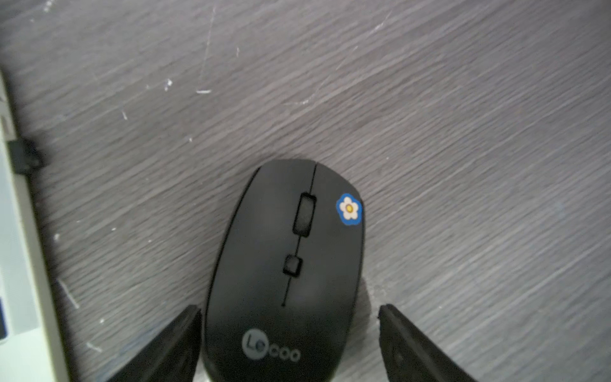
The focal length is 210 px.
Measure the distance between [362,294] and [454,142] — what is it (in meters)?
0.09

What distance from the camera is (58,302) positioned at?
0.10 metres

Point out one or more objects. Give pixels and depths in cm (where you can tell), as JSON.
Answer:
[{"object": "black mouse", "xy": [284, 265], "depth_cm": 7.9}, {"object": "wireless mouse receiver", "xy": [24, 155]}]

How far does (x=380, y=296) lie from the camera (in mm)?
108

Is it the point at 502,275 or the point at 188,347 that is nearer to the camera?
the point at 188,347

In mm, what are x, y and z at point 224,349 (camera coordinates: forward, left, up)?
(72, 23, -49)

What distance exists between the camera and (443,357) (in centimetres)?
6.3

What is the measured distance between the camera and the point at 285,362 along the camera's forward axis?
0.07m

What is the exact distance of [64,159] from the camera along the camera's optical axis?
0.10m

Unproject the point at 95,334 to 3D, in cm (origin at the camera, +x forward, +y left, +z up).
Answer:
(9.7, 9.0, -6.0)

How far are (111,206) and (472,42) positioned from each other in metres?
0.21

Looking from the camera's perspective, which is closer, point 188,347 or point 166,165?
point 188,347

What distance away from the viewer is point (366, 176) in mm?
113

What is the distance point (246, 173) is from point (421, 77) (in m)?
0.11

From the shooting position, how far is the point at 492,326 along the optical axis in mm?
110

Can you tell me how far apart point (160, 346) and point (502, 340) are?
158mm

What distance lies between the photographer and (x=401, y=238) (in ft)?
0.36
